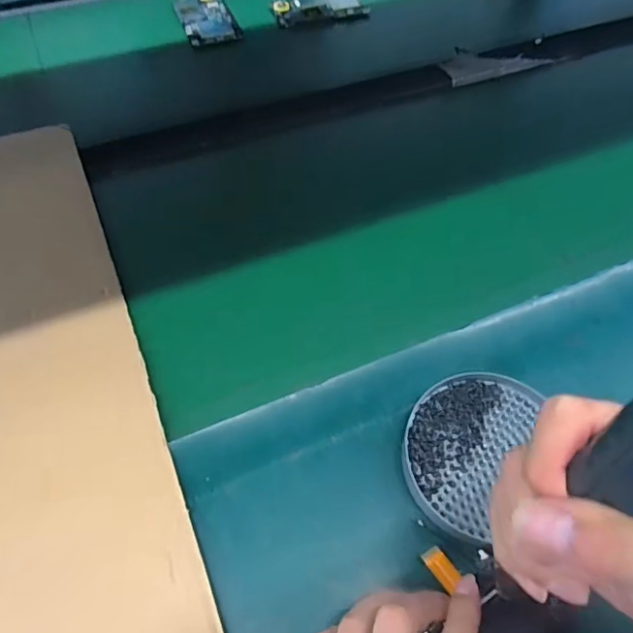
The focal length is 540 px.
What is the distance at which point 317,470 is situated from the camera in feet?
1.219

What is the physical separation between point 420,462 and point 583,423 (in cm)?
17.7

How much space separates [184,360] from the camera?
0.445 meters

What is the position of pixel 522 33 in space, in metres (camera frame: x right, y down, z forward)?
(0.403, -0.555, 1.050)

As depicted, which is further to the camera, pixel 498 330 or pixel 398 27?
pixel 398 27

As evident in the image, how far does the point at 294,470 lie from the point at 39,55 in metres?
0.608

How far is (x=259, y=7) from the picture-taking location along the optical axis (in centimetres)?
72.9

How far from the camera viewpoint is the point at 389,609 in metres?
0.266

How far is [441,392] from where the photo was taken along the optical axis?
38.9 centimetres

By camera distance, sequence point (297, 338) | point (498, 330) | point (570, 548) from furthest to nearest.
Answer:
point (297, 338) > point (498, 330) > point (570, 548)

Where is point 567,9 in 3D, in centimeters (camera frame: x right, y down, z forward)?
(47.5, -58.1, 101.0)

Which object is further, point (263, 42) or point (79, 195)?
point (263, 42)

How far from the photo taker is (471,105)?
2.468ft

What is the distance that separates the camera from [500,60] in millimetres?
651

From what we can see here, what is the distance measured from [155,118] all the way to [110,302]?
343mm

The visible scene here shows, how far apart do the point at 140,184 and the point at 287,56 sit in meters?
0.302

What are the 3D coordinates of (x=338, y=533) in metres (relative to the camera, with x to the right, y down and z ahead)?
(0.015, 0.142, 0.355)

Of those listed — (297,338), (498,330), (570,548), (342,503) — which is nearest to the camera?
(570,548)

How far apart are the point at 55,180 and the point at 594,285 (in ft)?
1.631

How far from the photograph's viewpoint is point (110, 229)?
1.645ft

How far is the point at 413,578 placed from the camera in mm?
342

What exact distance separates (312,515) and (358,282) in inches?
8.61

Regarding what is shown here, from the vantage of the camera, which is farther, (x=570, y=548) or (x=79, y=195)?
(x=79, y=195)
